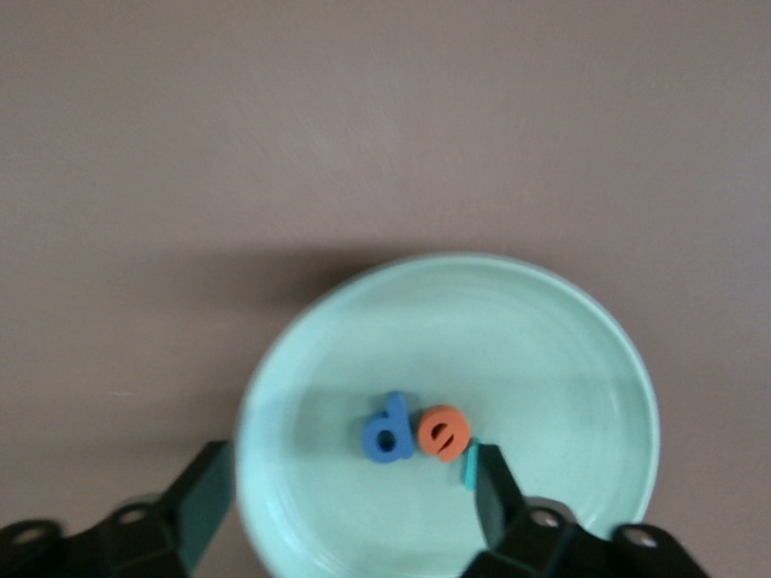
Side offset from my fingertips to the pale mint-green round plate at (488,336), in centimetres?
6.2 centimetres right

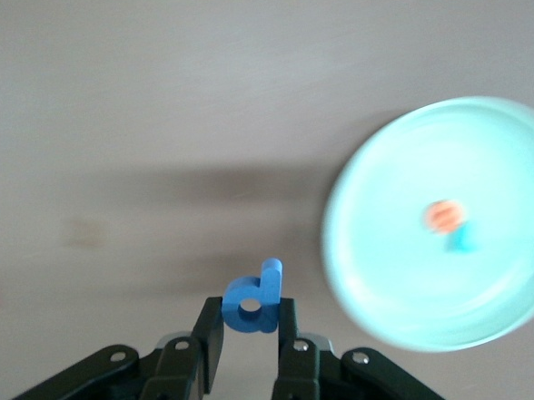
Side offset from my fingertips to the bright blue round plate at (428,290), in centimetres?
13.9 centimetres right

